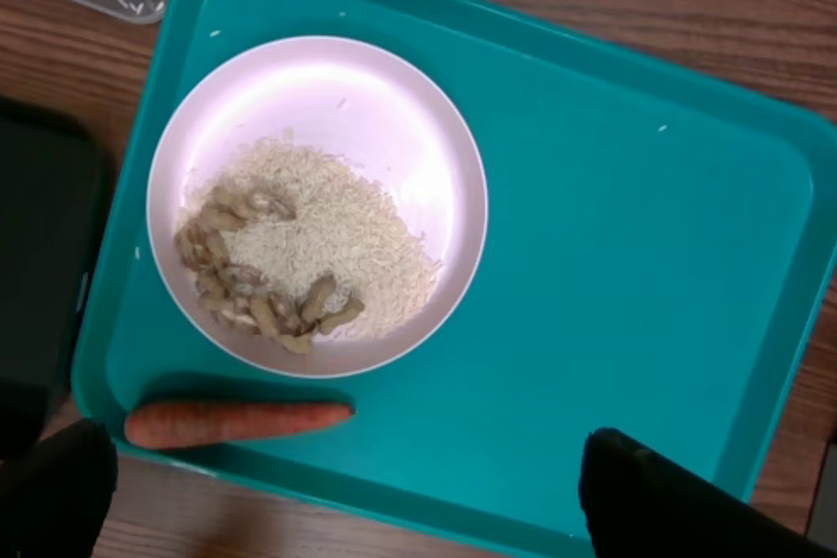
<question>Poking the carrot so it moves toward the image's vertical centre line: left or right side?</question>
<answer>left</answer>
<question>Suppose the left side of the image were blacked out. Would the carrot be hidden?</question>
<answer>yes</answer>
